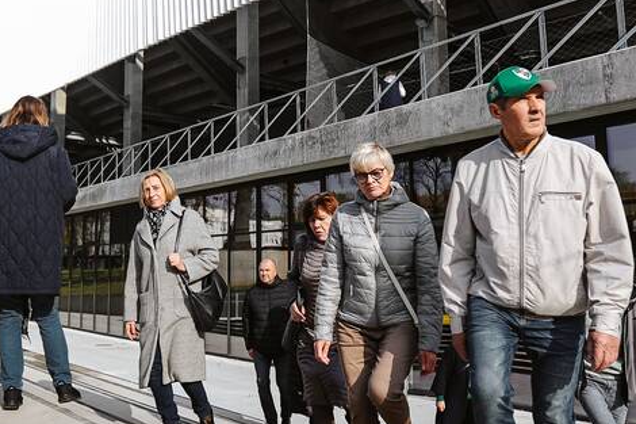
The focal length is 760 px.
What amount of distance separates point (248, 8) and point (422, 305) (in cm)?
1575

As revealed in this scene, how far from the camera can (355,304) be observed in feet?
12.3

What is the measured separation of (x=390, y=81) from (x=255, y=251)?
4985 millimetres

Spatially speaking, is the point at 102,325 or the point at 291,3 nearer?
the point at 291,3

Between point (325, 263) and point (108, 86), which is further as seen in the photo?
point (108, 86)

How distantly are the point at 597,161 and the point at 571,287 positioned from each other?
0.51 metres

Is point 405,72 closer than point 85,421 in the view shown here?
No

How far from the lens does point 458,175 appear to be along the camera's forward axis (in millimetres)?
3289

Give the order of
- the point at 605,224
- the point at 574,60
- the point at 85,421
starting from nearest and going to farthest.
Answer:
1. the point at 605,224
2. the point at 85,421
3. the point at 574,60

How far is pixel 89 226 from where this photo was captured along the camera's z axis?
24.7m

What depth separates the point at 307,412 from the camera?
5468 mm

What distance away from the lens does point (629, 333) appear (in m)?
4.00

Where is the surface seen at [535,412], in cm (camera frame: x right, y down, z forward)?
(84, 78, 308)

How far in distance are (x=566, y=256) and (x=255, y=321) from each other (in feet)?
13.5

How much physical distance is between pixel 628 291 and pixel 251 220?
45.6 ft

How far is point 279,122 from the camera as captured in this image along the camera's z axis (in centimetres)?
1649

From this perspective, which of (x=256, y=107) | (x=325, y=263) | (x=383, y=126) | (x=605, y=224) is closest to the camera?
(x=605, y=224)

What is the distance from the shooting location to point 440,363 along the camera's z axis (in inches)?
196

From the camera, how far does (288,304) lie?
6.55 meters

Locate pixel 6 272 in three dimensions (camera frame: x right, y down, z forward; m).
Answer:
(-1.98, 0.38, 4.71)

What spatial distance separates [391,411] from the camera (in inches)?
146

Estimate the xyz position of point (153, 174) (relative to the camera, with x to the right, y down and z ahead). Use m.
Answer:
(-1.07, -0.25, 4.82)

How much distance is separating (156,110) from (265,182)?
12.9 m
